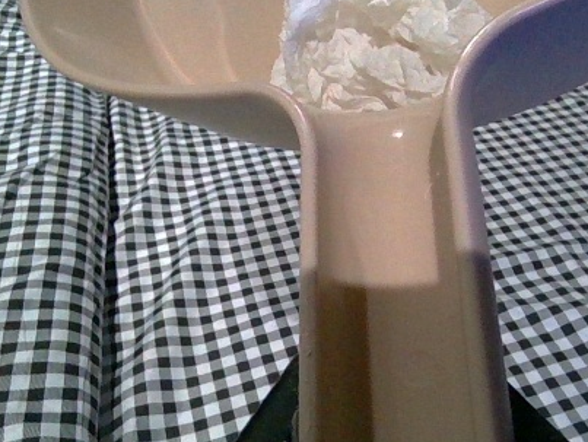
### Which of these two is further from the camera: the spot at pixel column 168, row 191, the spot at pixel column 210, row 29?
The spot at pixel column 168, row 191

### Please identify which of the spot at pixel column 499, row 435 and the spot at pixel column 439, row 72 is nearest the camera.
The spot at pixel column 499, row 435

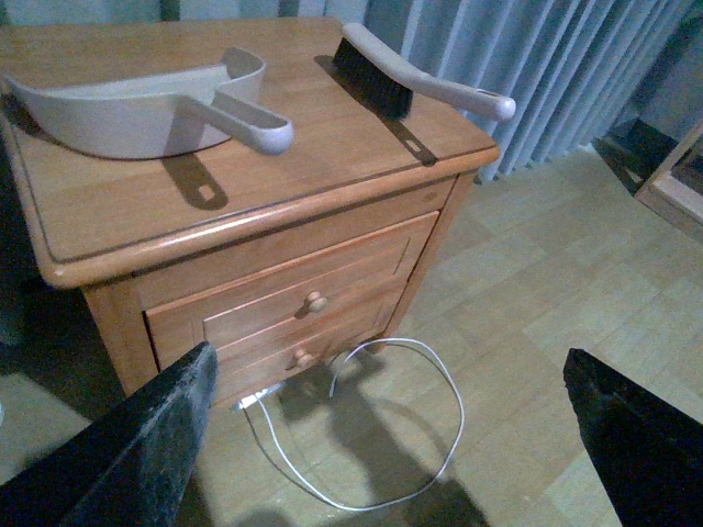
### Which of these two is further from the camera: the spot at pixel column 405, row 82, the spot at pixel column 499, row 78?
The spot at pixel column 499, row 78

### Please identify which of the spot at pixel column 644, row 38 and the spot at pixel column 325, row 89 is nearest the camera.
The spot at pixel column 325, row 89

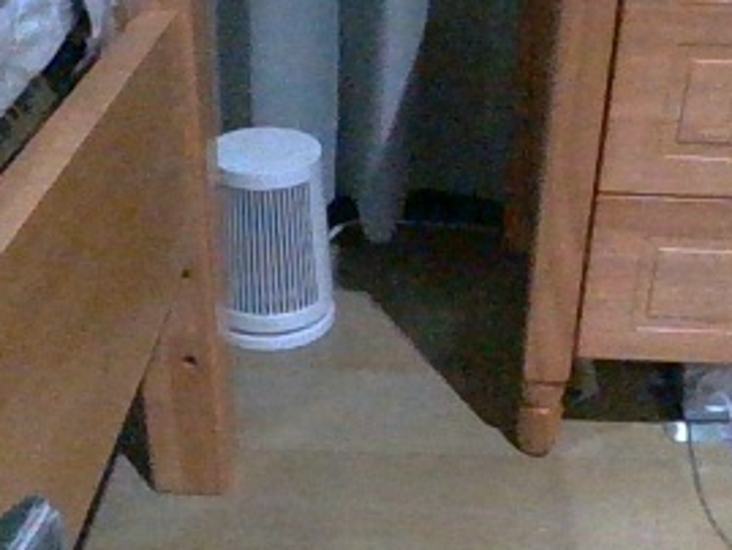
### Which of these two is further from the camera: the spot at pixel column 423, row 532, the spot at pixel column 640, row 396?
The spot at pixel column 640, row 396

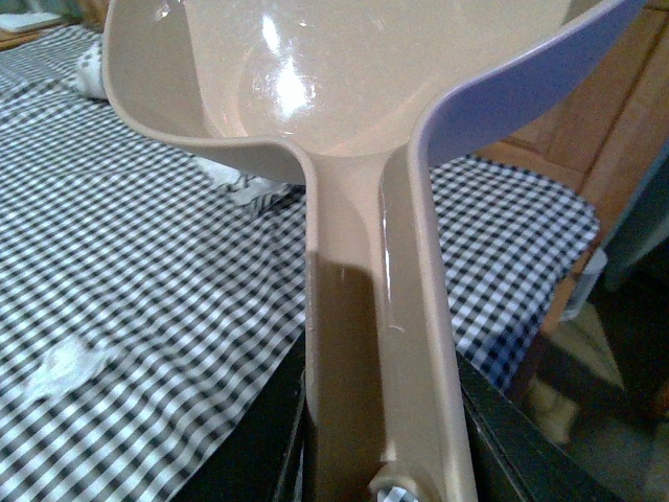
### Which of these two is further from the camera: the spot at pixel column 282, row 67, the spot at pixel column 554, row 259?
The spot at pixel column 554, row 259

